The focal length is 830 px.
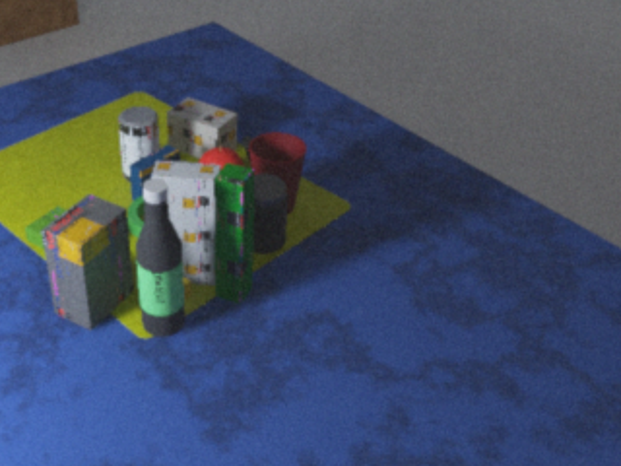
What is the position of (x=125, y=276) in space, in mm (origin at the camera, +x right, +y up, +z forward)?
(-262, -62, 1163)

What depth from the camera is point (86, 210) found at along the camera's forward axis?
1.098 m

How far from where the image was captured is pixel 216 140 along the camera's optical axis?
4.729 feet

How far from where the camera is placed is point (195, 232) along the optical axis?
1.161m

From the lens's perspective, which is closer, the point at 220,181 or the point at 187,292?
the point at 220,181

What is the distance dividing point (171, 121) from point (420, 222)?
18.42 inches

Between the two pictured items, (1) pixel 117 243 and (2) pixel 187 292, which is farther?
(2) pixel 187 292

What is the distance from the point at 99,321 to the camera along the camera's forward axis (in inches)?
44.94

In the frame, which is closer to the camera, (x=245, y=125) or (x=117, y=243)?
(x=117, y=243)

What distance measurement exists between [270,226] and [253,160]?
0.403ft

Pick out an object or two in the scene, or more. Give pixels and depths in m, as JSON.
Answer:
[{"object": "box", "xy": [88, 261], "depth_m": 1.065}, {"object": "bottle", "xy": [160, 265], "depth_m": 1.053}, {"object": "cup", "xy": [280, 150], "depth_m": 1.365}]

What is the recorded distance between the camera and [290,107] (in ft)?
5.417

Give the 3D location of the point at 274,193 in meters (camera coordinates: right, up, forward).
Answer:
(-0.054, 0.059, 1.230)

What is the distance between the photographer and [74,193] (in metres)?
1.380

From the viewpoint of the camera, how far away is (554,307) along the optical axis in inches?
48.69

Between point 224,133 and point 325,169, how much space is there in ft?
0.620

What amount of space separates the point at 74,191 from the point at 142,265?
38.9 centimetres

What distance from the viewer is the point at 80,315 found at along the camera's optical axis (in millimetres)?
1122
